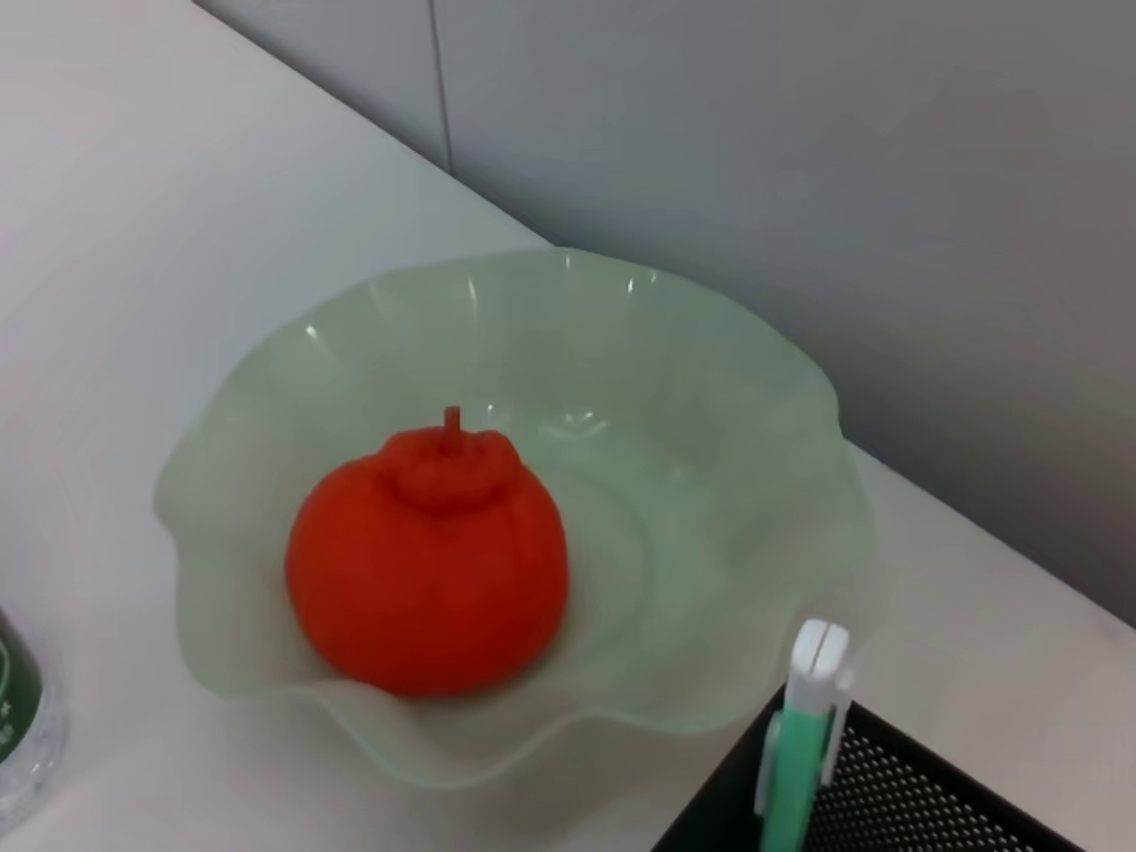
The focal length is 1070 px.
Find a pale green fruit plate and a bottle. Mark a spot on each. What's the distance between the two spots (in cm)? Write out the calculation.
Pale green fruit plate: pixel (677, 426), depth ≈ 40.2 cm
Bottle: pixel (32, 719), depth ≈ 31.0 cm
Difference in the image plane ≈ 21.0 cm
Depth difference = 40.2 − 31.0 = 9.2 cm
Distance = √(difference in the image plane² + depth difference²) = √(21.0² + 9.2²) = 22.9 cm
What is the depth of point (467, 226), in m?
0.529
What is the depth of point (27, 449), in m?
0.427
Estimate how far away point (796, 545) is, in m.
0.345
